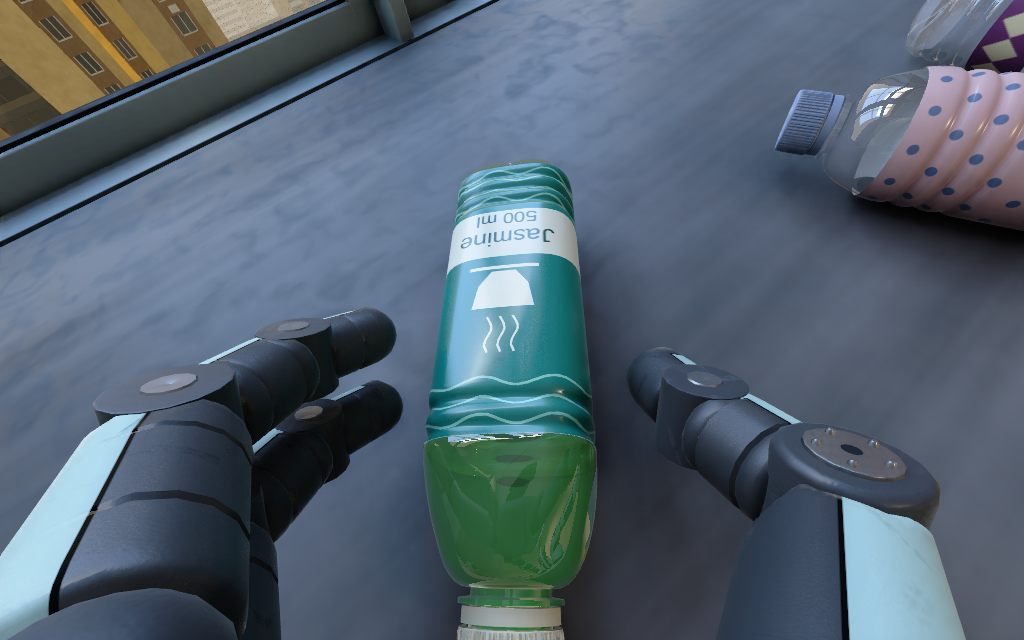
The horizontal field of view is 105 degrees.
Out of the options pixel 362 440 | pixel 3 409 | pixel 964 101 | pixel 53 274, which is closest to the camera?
pixel 362 440

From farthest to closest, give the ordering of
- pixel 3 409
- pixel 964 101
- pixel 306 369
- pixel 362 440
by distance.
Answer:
pixel 3 409 → pixel 964 101 → pixel 362 440 → pixel 306 369

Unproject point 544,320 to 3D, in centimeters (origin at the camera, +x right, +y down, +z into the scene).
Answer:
(1.1, 0.0, 14.0)

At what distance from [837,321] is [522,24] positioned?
0.399 meters

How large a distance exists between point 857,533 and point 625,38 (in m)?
0.418

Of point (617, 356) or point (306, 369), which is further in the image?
point (617, 356)

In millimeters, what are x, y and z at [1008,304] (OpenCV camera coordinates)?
(225, -7, 180)

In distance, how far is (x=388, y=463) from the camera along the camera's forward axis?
17.9 centimetres

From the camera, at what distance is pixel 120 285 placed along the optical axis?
27.1cm

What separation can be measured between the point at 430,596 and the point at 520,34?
1.508 feet

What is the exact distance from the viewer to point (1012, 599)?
0.128m

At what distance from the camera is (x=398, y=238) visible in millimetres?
258

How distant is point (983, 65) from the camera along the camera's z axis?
250mm

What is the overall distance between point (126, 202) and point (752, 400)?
17.95 inches

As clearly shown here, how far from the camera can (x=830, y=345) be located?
0.594 ft

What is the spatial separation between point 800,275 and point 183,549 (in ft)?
0.814

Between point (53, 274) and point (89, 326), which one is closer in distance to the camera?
point (89, 326)

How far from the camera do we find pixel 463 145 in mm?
305

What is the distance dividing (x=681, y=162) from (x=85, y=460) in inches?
11.61

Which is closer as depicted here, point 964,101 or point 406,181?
point 964,101

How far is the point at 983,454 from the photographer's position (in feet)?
0.493

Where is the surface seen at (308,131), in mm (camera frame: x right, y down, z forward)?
(-178, -165, 348)

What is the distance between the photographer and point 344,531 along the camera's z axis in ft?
0.546
